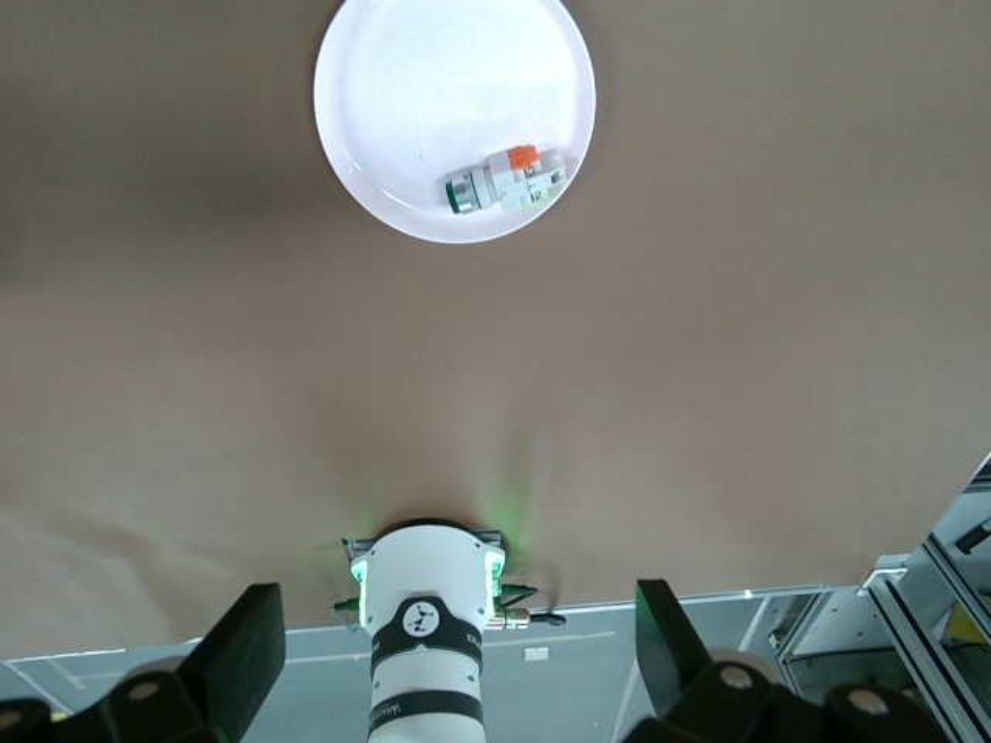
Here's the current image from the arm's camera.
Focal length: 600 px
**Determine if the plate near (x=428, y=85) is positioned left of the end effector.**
Yes

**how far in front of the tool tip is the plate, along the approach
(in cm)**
Approximately 25.9 centimetres

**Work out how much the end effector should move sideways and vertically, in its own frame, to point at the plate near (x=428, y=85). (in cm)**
3.4 centimetres left, 22.2 centimetres up

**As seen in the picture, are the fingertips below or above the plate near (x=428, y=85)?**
Below

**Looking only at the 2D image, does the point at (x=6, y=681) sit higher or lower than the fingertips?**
Lower

